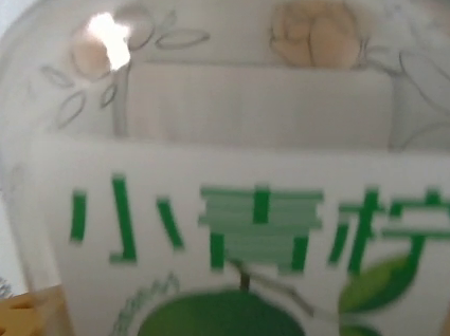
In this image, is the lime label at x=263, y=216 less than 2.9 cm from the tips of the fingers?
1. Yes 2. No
2. No
